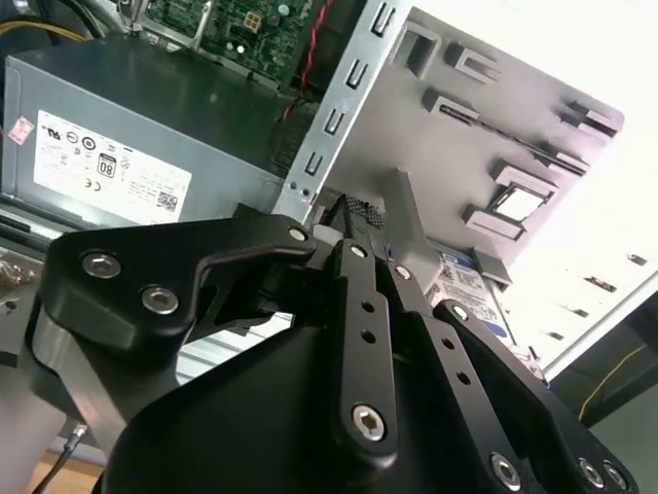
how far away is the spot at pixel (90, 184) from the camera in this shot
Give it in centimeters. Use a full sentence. The spot at pixel (90, 184) appears at a camera distance of 21.6 cm.
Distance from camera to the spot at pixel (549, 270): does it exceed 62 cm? No.
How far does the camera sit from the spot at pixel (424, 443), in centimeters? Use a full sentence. The spot at pixel (424, 443) has a depth from the camera of 7.5 cm.
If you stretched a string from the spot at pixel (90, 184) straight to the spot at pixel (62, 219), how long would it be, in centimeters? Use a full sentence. The spot at pixel (90, 184) and the spot at pixel (62, 219) sit about 3.2 cm from each other.
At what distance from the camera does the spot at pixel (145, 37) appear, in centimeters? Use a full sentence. From the viewpoint of this photo, the spot at pixel (145, 37) is 28.4 cm away.
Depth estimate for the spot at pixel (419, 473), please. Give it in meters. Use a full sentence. The z-distance from the camera to the spot at pixel (419, 473) is 0.068 m.
